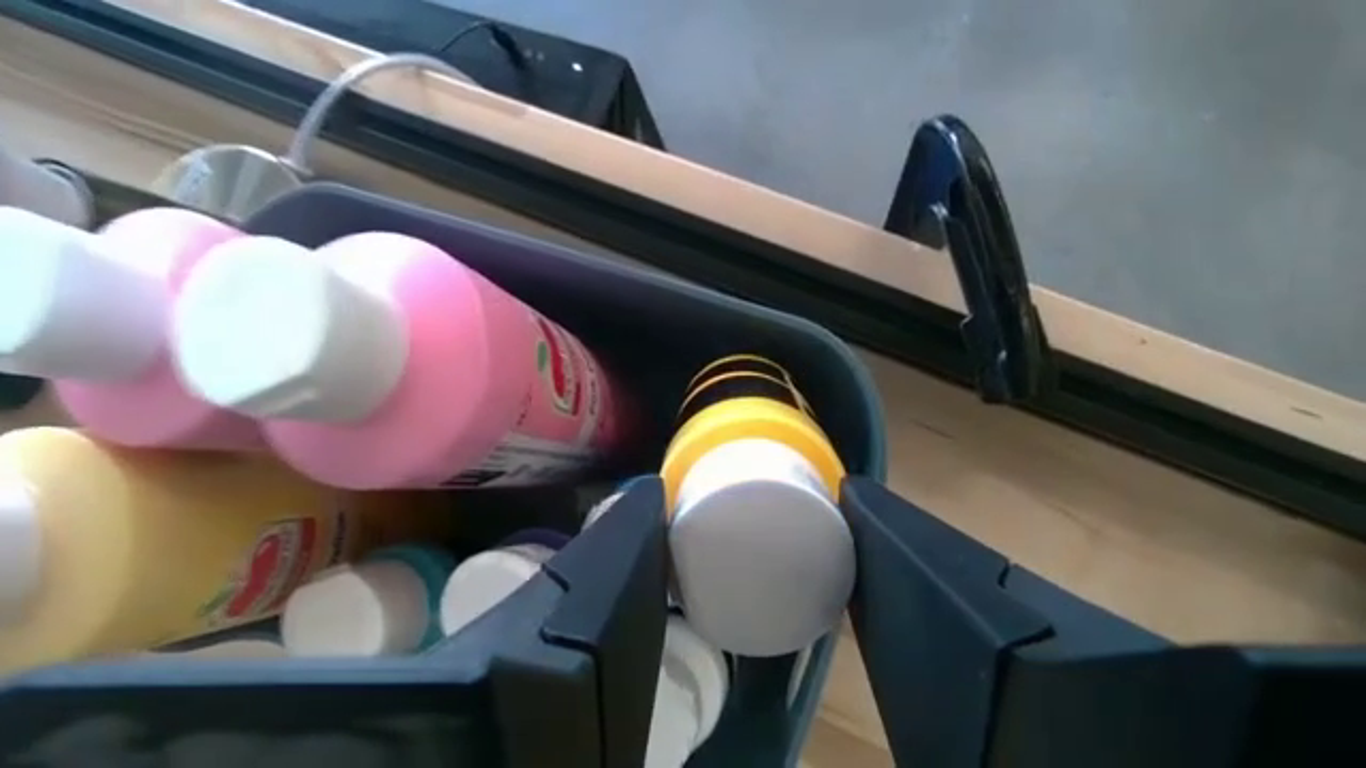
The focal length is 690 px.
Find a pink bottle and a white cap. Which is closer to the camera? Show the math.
Pink bottle: pixel (419, 387), depth ≈ 12.2 cm
White cap: pixel (287, 333), depth ≈ 10.0 cm
Comparison: 10.0 < 12.2
Answer: white cap
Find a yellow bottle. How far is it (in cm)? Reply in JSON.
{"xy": [163, 545], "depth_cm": 14.1}
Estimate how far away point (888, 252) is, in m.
0.248
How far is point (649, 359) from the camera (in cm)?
21.2
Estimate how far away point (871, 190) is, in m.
1.118
